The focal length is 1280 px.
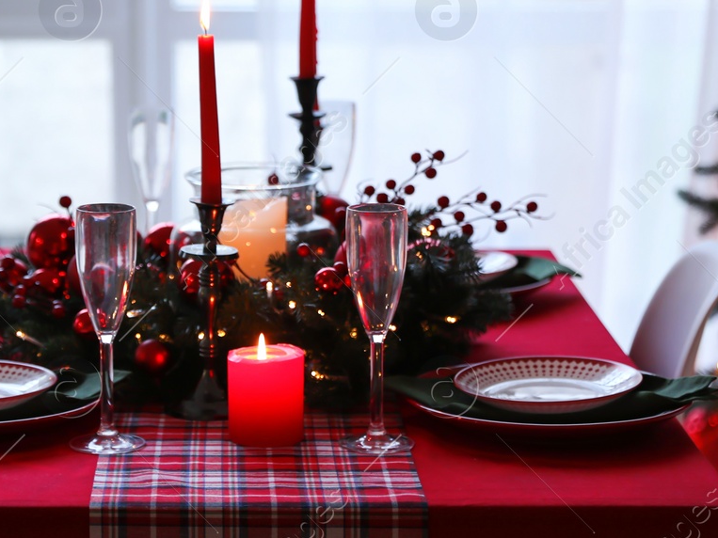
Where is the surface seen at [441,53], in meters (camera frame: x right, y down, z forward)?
(0.19, -0.49, 2.92)

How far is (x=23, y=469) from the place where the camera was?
117 cm

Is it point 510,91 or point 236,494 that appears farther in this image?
point 510,91

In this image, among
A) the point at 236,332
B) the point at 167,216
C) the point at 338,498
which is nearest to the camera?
the point at 338,498

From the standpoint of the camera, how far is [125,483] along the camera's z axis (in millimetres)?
1140

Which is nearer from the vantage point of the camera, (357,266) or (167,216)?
(357,266)

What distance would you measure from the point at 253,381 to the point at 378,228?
0.63 feet

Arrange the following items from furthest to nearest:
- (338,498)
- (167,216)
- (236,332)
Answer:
(167,216) > (236,332) > (338,498)

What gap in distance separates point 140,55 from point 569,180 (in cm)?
104

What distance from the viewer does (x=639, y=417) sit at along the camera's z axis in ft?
4.20

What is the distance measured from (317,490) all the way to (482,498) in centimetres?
14

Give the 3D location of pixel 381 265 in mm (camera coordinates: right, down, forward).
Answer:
(21, -3, 1211)

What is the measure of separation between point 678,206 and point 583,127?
0.29 meters

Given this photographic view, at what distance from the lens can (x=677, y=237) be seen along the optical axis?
3.07 metres

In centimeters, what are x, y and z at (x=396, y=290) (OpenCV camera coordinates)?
(4, 2, 123)

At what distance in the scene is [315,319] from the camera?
1370 millimetres

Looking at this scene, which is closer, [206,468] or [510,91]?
[206,468]

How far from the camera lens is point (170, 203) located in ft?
8.17

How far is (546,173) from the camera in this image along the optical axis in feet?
9.88

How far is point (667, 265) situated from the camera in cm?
307

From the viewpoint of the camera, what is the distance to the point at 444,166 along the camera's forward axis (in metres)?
3.00

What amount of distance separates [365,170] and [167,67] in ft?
1.73

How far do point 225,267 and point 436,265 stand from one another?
0.92 feet
